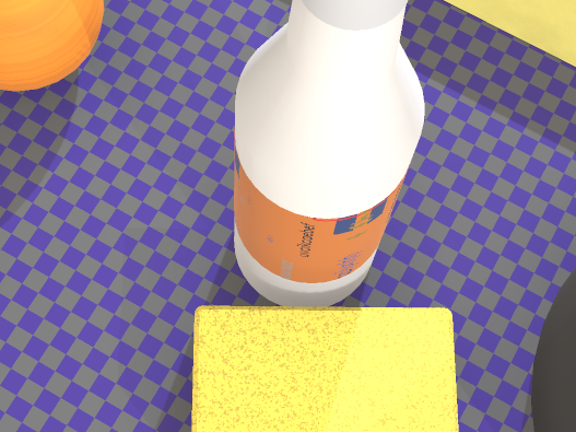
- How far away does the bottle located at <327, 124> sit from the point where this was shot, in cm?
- Around 33.3 centimetres.
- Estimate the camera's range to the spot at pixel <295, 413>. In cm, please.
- Around 43.8 centimetres.
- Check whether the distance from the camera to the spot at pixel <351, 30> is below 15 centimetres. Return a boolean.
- False
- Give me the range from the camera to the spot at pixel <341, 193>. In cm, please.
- Around 35.6 centimetres.
